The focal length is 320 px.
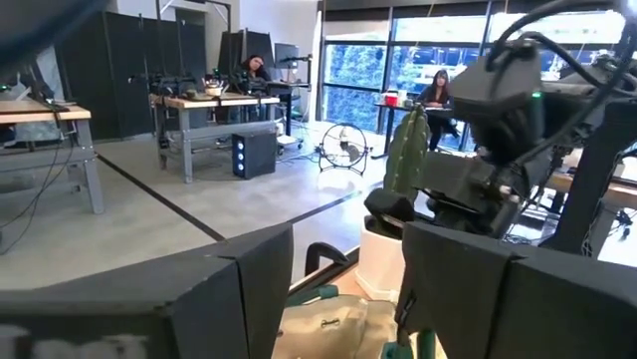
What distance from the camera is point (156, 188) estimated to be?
125.39 inches

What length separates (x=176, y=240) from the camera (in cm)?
235.1

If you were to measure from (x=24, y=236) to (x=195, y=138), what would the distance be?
1614mm

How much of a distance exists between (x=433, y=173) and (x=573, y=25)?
4.56 m

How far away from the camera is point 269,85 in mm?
4022

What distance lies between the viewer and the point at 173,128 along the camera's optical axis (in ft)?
11.97

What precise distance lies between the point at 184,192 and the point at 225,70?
1796mm

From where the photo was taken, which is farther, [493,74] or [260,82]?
[260,82]

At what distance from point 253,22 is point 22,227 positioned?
3824 mm

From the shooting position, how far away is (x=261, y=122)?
13.071ft

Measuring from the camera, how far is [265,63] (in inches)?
162.32

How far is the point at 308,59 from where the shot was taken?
483.9 centimetres

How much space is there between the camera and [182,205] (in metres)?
2.88

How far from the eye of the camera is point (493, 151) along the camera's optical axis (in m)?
0.27

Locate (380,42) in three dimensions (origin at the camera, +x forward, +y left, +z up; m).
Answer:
(4.909, -0.920, 2.140)

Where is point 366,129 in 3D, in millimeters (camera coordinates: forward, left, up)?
(5223, -748, 864)

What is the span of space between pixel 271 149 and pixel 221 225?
1410 millimetres

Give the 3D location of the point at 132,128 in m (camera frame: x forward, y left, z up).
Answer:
(4.294, 2.517, 0.730)

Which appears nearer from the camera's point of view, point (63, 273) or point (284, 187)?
point (63, 273)

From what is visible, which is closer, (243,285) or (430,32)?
(243,285)

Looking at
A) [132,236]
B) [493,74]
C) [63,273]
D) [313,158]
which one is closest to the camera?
[493,74]

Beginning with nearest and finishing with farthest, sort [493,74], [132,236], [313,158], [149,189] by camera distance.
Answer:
[493,74], [132,236], [149,189], [313,158]

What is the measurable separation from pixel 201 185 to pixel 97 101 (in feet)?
6.20
